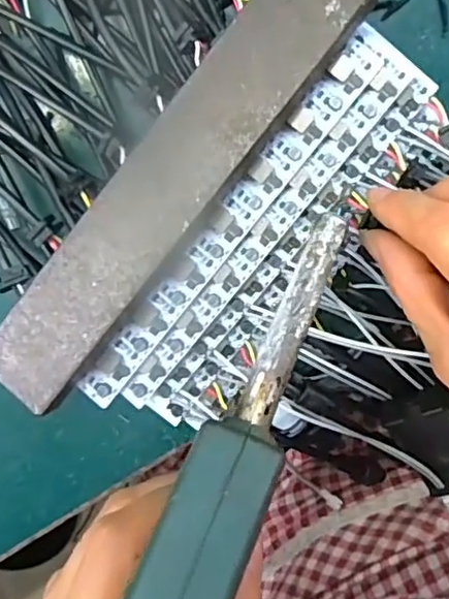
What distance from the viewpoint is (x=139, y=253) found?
0.221 m

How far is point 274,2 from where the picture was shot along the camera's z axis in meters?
0.204

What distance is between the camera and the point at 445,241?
188 millimetres

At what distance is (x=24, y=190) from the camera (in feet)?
0.864

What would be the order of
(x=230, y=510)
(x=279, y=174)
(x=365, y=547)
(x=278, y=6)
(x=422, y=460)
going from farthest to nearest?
1. (x=365, y=547)
2. (x=422, y=460)
3. (x=279, y=174)
4. (x=278, y=6)
5. (x=230, y=510)

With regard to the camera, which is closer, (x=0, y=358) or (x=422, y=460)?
(x=0, y=358)

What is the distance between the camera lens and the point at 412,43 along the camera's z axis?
247 millimetres

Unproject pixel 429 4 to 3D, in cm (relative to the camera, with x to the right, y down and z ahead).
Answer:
(8.7, -12.5, 24.4)

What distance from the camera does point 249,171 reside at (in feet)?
0.755

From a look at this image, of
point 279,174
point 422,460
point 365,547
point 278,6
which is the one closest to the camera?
point 278,6

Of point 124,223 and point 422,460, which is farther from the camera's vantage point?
point 422,460

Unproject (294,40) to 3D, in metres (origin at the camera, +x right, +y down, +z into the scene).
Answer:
(0.024, -0.090, 0.203)

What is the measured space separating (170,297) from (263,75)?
0.094 meters

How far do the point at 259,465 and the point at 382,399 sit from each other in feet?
0.395

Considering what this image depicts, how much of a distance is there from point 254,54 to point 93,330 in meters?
0.116

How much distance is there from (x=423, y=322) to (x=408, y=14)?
13.2cm

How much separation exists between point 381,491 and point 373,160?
18.8 cm

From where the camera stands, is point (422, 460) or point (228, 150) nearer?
point (228, 150)

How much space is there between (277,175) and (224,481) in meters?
0.115

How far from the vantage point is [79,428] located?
0.964 feet

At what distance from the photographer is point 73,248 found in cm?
22.9

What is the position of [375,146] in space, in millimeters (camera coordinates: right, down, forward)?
(62, -63, 240)

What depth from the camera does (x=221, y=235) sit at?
0.782ft
